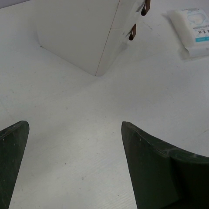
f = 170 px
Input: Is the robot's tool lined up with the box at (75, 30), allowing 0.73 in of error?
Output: no
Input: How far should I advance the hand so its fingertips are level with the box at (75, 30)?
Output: 9.1 in
